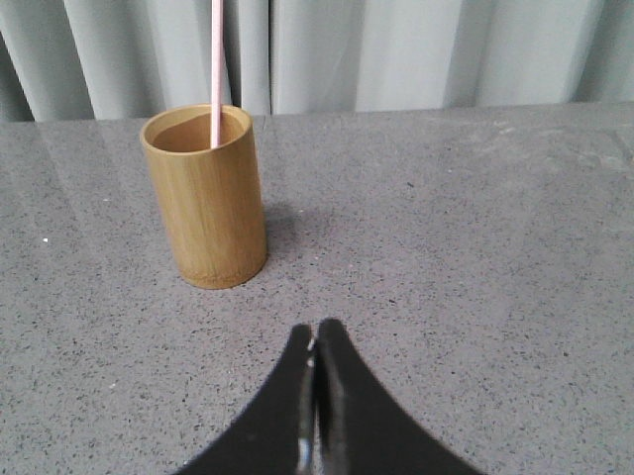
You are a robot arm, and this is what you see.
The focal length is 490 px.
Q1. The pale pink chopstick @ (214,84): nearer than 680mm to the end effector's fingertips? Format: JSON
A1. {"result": true}

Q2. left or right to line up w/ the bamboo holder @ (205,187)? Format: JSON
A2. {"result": "left"}

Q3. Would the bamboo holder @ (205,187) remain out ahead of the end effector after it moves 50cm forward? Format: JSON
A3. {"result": false}

